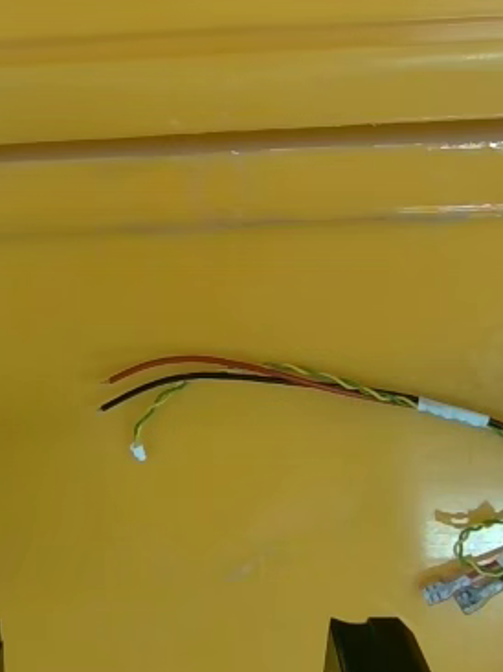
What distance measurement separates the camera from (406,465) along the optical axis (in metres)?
0.252

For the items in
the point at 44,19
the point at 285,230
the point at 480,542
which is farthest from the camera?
the point at 480,542

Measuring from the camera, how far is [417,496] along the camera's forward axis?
0.257m

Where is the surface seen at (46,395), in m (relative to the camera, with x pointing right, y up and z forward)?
(-0.065, -0.019, 0.228)

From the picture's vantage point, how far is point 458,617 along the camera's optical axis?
0.916 feet

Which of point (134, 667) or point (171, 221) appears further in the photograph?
point (134, 667)

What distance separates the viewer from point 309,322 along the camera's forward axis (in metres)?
0.229

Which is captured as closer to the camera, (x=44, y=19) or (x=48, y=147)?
(x=48, y=147)

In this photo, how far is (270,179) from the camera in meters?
0.146

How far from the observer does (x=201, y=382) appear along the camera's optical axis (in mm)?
232

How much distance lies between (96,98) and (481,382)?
16.1cm

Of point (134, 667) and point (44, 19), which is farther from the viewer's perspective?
point (134, 667)

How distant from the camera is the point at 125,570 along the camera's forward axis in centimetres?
25.6

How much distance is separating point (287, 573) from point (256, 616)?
2.1 centimetres

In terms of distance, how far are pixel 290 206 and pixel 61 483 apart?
0.456 feet

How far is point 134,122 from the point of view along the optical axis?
0.138 metres

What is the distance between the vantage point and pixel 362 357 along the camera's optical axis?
0.771ft

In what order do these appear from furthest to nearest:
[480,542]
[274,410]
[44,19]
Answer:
1. [480,542]
2. [274,410]
3. [44,19]

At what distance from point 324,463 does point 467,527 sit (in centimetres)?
5.8

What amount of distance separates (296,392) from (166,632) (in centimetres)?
10.5

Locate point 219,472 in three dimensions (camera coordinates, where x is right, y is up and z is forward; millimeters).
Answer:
(-11, -45, 245)

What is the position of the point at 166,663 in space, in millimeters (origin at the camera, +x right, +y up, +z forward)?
(-32, -121, 274)

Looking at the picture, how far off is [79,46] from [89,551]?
0.166 m
